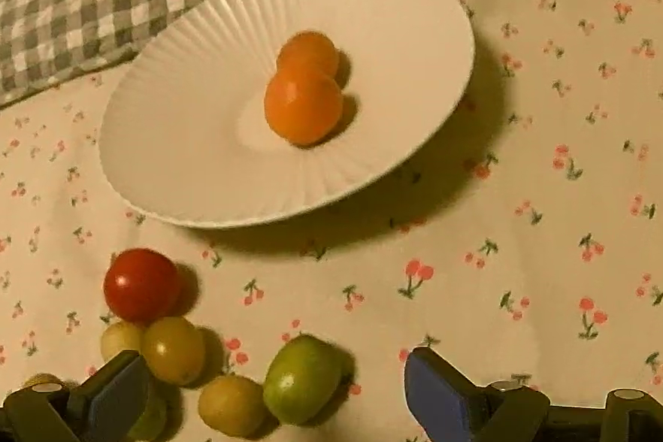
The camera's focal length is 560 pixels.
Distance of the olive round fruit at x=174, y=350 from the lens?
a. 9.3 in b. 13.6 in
a.
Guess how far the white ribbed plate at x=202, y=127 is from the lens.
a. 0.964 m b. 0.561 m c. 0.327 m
c.
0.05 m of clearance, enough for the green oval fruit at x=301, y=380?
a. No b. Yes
b.
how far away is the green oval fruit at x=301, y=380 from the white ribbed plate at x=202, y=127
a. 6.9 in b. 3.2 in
a.
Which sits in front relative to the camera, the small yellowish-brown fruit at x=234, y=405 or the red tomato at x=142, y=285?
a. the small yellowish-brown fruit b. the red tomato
a.
